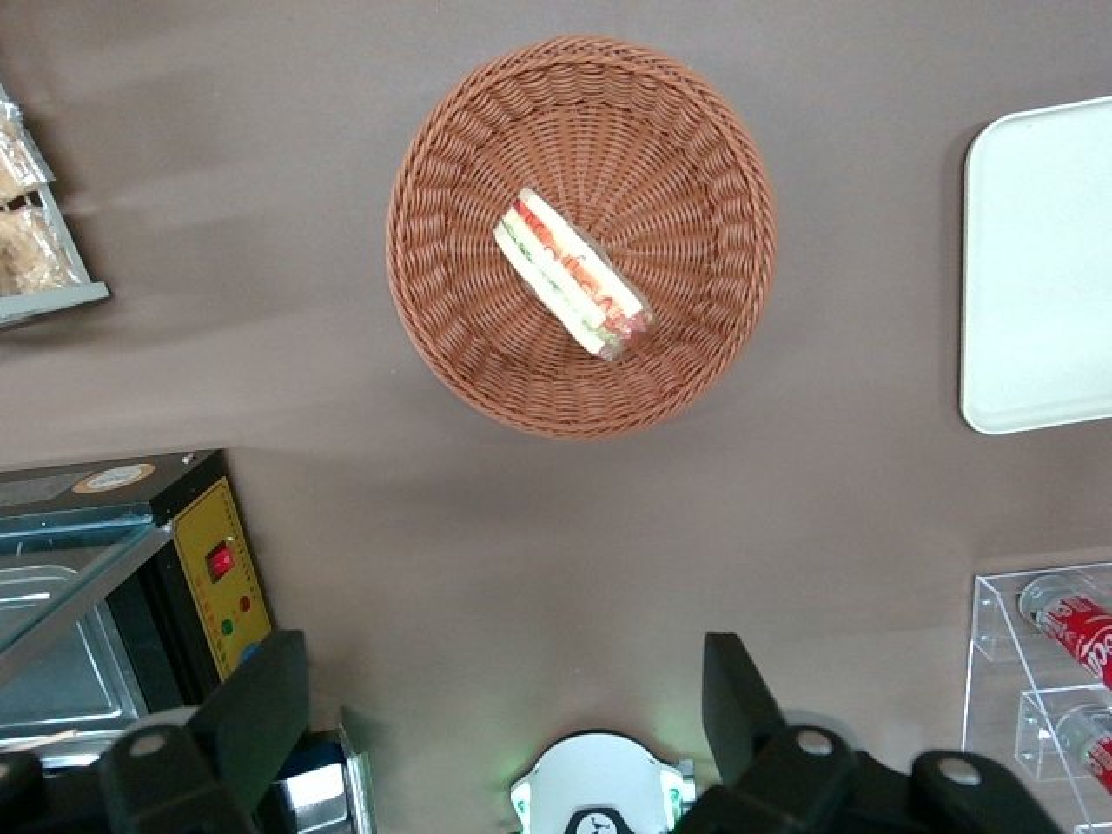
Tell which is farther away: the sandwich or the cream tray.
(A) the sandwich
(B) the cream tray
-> B
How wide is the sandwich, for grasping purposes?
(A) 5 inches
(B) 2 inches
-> B
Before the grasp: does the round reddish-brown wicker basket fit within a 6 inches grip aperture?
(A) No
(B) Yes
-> A
